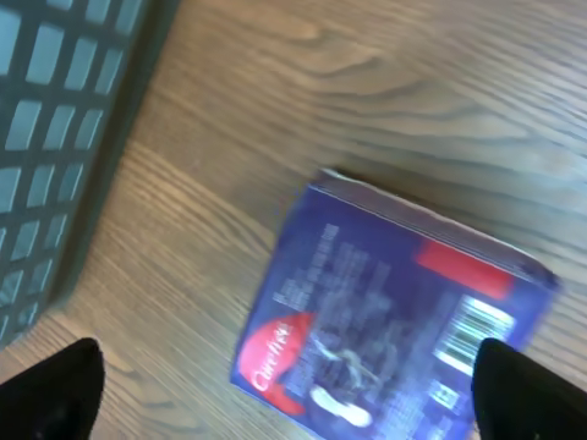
Q1. If you stretched a string from pixel (126,83) straight to the red panel at (462,269), how long would it be?
1: 0.22 m
2: 0.13 m
A1. 1

Q2. Which of pixel (126,83) and the white script logo at (273,355) is at the front, depth-wise?
1: pixel (126,83)
2: the white script logo at (273,355)
A2. 2

Q3. Am I right that the barcode at (475,330) is closer to the camera than pixel (492,91), or not?
1: Yes
2: No
A3. 1

Q4. What's farther from the viewpoint: pixel (103,75) or the red panel at (462,269)?
1: pixel (103,75)
2: the red panel at (462,269)
A4. 1

Q5. Figure out the depth difference between pixel (254,252) and the closer pixel (465,412)
1: 0.04 m
2: 0.09 m
A5. 2

